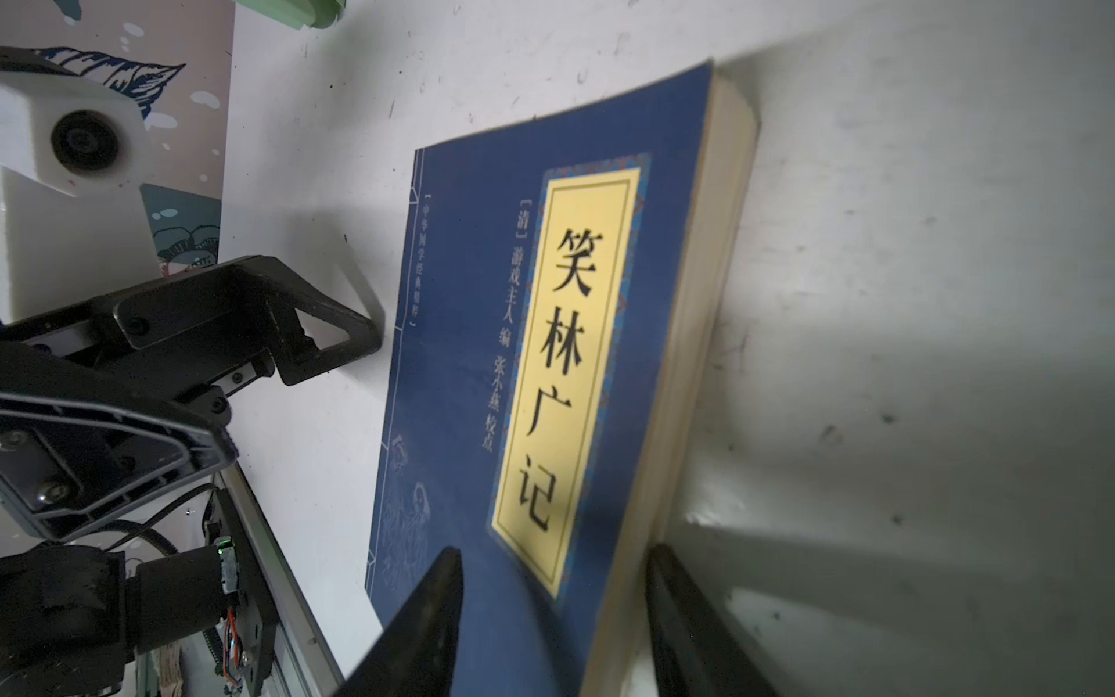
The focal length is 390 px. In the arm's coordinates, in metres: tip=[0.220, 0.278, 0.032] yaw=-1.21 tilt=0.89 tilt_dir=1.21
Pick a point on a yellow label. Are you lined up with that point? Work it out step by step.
Yellow label: at (590, 204)
Going straight down, the gripper lands at: (553, 564)
Offset right in the picture: about 0.013 m
Offset up in the picture: about 0.080 m
Picture right, in the arm's axes = (cos(yaw), sin(yaw)) = (cos(-1.21), sin(-1.21)) = (0.353, -0.936)
Picture up, in the arm's axes = (-sin(yaw), cos(yaw)) = (0.936, 0.353)
Move = offset right * picture right + offset up * picture up = 0.013 * (0.353, -0.936) + 0.080 * (0.936, 0.353) = (0.079, 0.016) m
New position = tip + move = (0.220, 0.278) + (0.079, 0.016) = (0.299, 0.294) m
Distance to move = sqrt(0.079^2 + 0.016^2) = 0.081 m
Lined up (within 0.02 m)? 0.081 >= 0.02, so no
